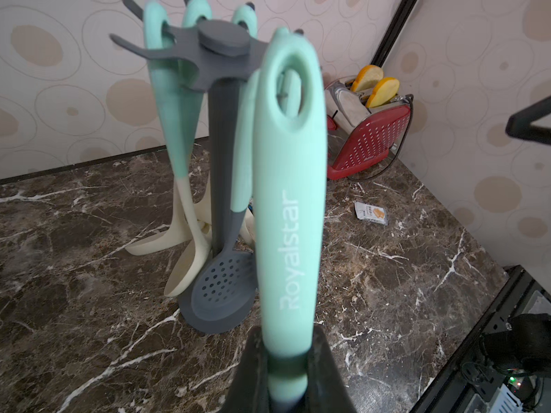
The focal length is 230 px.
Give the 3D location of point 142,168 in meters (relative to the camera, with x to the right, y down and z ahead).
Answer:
(-0.308, -0.082, 0.553)

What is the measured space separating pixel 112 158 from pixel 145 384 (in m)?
0.446

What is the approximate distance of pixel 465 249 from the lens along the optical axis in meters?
0.629

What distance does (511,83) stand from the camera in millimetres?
547

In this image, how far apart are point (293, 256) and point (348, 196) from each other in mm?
616

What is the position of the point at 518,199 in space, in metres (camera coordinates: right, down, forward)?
(0.666, -0.017, 0.603)

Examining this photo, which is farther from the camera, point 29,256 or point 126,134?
point 126,134

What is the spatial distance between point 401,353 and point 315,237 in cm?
52.5

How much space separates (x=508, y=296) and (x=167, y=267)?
0.821 metres

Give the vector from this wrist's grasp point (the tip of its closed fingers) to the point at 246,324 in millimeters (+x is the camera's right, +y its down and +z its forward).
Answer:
(-56, 150, 326)

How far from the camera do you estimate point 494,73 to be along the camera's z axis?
22.36 inches

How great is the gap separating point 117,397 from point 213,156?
0.378 meters

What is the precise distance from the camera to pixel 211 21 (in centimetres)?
12.5

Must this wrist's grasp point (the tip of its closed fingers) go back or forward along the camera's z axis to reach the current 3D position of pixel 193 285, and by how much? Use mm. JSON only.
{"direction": "forward", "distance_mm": 191}

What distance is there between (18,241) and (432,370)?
797mm

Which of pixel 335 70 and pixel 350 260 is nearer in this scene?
pixel 350 260

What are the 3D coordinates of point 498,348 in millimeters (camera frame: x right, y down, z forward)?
(447, 265, 442)

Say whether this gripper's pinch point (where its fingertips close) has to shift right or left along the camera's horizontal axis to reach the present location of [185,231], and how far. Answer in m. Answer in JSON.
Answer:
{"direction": "left", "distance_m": 0.110}

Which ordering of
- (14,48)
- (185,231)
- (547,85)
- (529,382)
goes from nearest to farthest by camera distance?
1. (185,231)
2. (14,48)
3. (529,382)
4. (547,85)

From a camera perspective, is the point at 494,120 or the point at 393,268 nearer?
the point at 393,268

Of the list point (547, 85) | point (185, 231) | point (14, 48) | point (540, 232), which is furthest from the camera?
point (540, 232)

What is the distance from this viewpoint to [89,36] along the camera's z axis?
40.9 cm

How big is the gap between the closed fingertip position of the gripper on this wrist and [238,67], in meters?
0.119

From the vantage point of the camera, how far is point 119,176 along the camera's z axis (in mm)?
529

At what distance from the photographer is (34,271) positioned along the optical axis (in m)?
0.403

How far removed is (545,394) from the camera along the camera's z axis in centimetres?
45.7

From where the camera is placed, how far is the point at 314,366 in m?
0.069
